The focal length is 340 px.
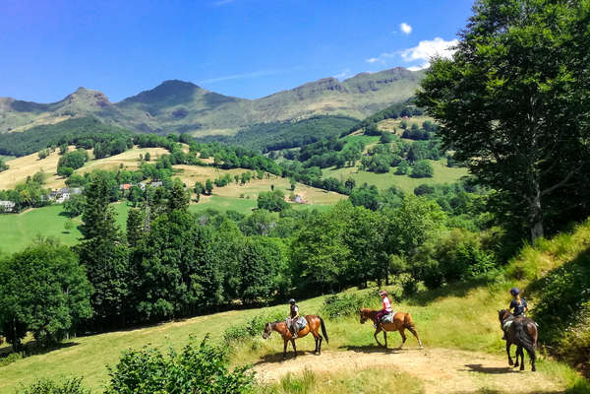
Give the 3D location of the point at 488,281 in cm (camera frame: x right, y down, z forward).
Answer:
(1182, 514, 2109)

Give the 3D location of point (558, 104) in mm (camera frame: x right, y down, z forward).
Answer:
(14206, -4965, 18625)

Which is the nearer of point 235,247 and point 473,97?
point 473,97

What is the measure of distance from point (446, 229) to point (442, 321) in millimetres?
44529

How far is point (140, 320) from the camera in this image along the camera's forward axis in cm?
6322

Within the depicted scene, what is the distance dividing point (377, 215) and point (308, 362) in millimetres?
56763

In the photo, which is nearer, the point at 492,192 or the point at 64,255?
the point at 492,192

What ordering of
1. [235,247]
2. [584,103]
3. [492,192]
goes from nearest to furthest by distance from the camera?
[584,103]
[492,192]
[235,247]

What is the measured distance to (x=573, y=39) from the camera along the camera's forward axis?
17.8m

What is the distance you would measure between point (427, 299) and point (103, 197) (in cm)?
6476

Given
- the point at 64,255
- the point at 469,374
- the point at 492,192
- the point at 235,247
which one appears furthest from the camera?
the point at 235,247

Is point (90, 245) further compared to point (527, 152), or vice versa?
point (90, 245)

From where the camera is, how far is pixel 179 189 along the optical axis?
71688mm

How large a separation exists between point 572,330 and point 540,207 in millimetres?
10148

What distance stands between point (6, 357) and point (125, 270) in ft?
60.0

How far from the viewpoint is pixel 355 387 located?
11.9 m

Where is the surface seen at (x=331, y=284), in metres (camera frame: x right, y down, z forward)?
(7.18, 16.94, 67.12)

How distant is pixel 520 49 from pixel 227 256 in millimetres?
61391

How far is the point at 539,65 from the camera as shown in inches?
734

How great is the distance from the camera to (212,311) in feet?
220

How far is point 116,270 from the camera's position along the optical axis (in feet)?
191

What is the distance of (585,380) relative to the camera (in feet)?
33.3

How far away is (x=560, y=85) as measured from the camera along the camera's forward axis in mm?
17641
